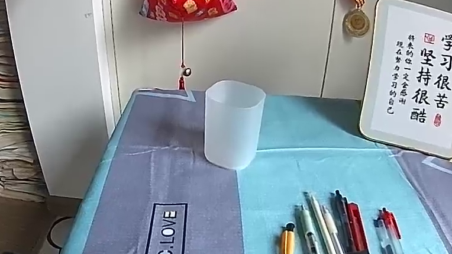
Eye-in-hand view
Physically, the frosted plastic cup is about 11.5 cm in length.
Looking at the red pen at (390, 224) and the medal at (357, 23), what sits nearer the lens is the red pen.
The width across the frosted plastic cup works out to 7.0 cm.
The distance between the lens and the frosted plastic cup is 43.3 cm.
